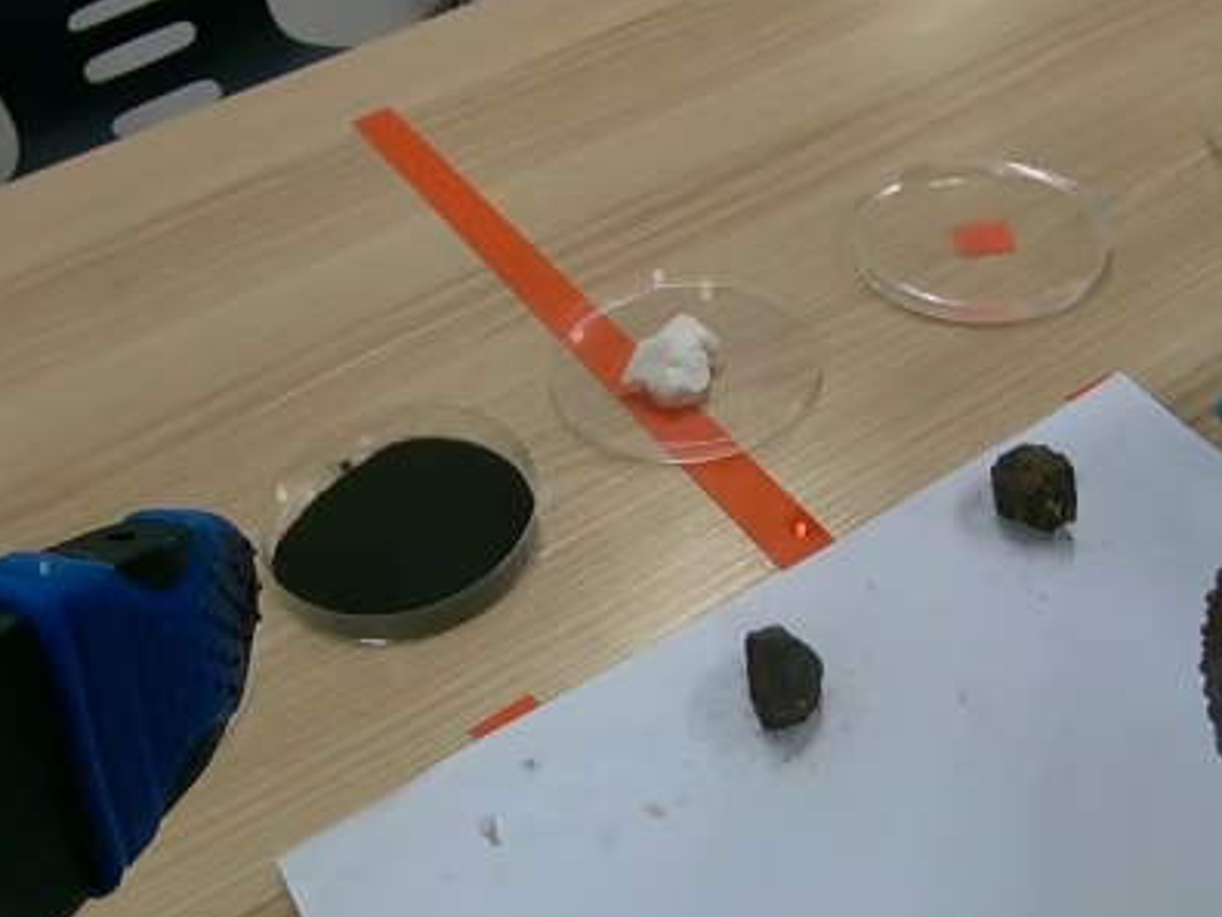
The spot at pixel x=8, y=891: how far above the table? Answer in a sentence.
Its height is 0.206 m.

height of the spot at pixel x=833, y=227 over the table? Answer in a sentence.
Its height is 0.000 m.

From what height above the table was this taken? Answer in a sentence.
It's 0.284 m up.

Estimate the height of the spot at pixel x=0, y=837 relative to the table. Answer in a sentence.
Its height is 0.210 m.

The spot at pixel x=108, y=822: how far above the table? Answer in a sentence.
Its height is 0.201 m.

